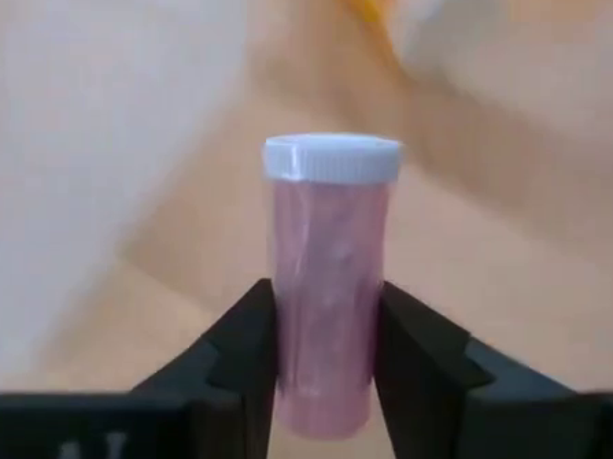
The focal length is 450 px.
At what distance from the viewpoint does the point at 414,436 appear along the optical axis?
0.080 metres

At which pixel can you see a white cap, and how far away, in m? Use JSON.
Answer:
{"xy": [332, 156], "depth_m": 0.085}

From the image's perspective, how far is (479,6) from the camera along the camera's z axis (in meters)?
0.173

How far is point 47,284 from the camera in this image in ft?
0.578

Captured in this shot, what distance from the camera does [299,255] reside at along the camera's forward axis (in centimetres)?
9.0

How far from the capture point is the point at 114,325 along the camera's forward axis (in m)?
0.172

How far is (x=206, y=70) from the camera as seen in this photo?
0.207 m

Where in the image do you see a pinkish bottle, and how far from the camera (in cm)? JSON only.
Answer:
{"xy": [328, 252], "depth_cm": 8.9}

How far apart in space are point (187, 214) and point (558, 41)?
0.188m

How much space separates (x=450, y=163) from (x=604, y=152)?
6.6 centimetres

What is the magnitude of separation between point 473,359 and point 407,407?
0.066ft

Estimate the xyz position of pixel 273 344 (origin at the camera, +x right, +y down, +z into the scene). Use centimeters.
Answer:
(-0.6, 2.2, 8.4)

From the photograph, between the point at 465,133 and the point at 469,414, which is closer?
the point at 469,414

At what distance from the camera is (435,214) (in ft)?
0.610

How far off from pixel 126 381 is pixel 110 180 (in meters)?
0.085

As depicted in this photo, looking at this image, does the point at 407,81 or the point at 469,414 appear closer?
the point at 469,414

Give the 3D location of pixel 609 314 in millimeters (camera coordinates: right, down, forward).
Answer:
(115, 32, 174)

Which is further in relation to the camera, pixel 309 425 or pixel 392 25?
pixel 392 25

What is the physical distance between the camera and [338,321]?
0.299ft
